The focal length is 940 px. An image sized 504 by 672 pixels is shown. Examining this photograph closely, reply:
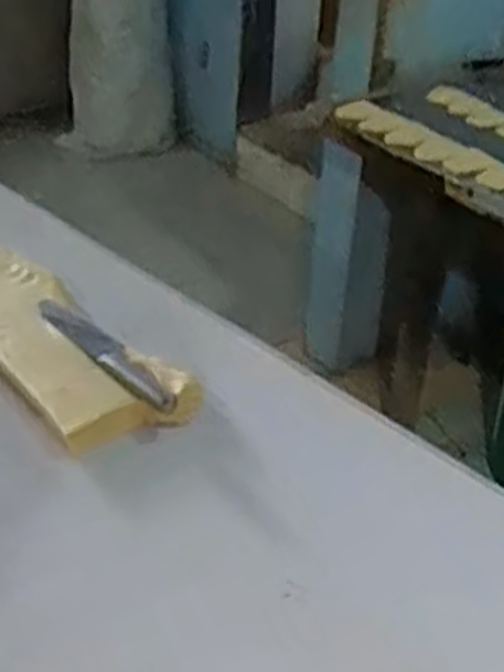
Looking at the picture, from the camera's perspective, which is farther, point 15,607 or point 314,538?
point 314,538

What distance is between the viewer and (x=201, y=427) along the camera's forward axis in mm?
1099

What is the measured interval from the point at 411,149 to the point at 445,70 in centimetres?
52.0

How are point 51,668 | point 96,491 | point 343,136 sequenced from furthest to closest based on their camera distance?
point 343,136 > point 96,491 > point 51,668

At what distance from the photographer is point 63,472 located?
101.2 cm

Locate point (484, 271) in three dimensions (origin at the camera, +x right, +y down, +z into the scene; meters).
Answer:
(0.547, -0.149, 2.228)

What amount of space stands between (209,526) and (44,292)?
0.481 m

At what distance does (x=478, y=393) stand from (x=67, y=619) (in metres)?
1.799

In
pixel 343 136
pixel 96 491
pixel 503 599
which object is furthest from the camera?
pixel 343 136

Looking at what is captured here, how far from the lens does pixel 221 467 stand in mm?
1050

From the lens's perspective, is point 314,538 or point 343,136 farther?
point 343,136

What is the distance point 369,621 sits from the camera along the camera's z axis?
84.8cm

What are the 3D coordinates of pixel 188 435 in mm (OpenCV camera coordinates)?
(-74, 116, 1081)

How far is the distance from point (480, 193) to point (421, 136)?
18.1cm

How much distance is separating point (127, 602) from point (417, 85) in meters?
1.813

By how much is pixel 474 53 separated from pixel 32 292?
1.472 meters

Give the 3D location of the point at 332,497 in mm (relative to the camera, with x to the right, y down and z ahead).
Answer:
(90, 181, 1036)

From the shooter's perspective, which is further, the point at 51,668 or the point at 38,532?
the point at 38,532

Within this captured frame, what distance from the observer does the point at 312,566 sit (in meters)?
0.914

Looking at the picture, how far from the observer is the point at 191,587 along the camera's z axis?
0.863m

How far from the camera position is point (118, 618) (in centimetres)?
83.1

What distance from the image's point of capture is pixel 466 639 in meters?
0.835

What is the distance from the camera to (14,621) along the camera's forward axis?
2.673 ft
